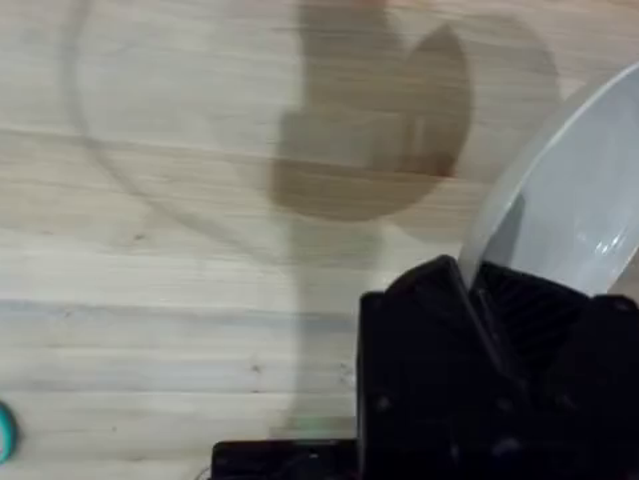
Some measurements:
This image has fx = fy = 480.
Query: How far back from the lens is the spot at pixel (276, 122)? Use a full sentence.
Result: As far as I can tell, the spot at pixel (276, 122) is 376 millimetres from the camera.
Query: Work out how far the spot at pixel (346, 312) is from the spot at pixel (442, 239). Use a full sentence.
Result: The estimated distance from the spot at pixel (442, 239) to the spot at pixel (346, 312) is 111 millimetres.
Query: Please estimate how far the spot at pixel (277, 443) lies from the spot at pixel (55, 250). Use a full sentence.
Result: The vector from the spot at pixel (277, 443) to the spot at pixel (55, 250) has a length of 278 millimetres.
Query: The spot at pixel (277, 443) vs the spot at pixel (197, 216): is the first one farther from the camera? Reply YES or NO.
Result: YES.
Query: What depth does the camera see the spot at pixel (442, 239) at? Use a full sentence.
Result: From the viewpoint of this photo, the spot at pixel (442, 239) is 430 millimetres away.
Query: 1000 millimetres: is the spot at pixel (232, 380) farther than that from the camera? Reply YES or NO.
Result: NO.
